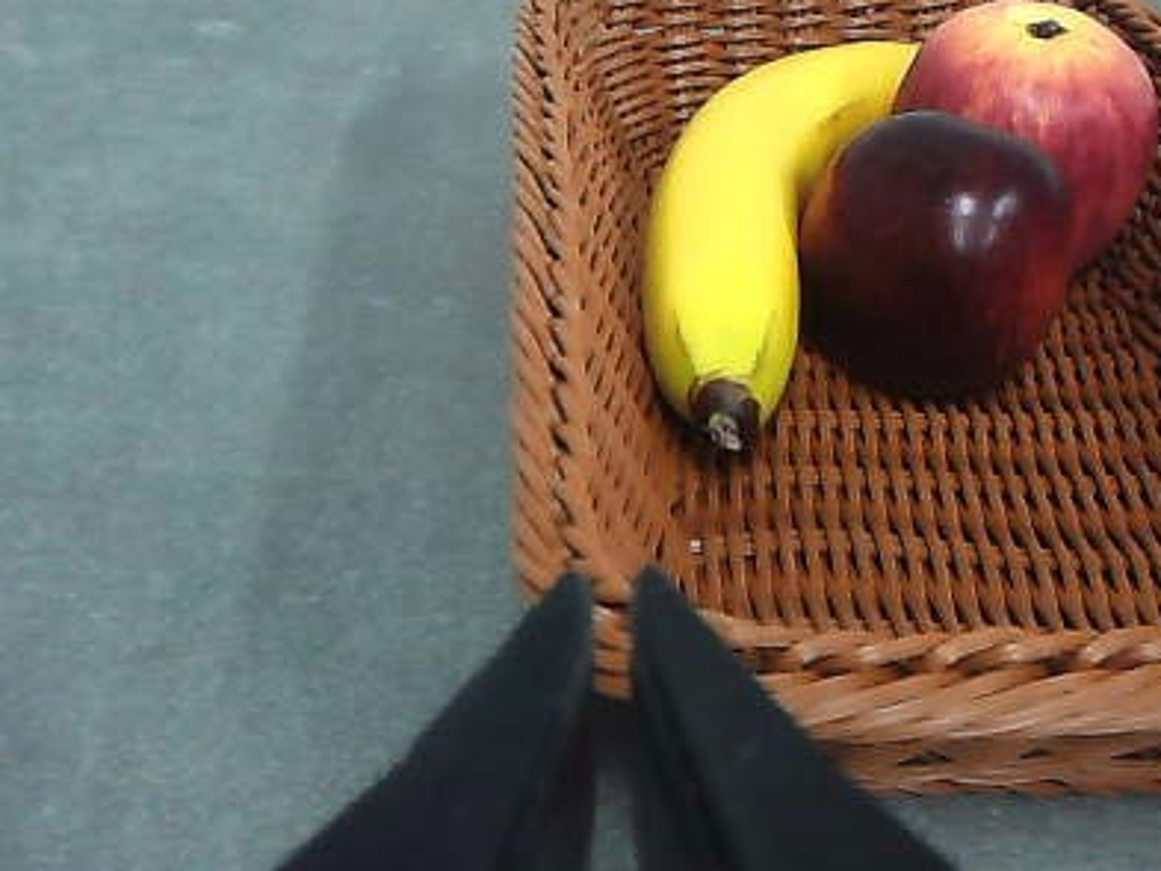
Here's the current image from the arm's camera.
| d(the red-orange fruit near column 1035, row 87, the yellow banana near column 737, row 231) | 88 millimetres |
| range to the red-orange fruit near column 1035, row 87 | 336 millimetres |
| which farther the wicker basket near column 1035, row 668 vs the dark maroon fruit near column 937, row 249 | The dark maroon fruit |
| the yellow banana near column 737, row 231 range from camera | 314 millimetres |
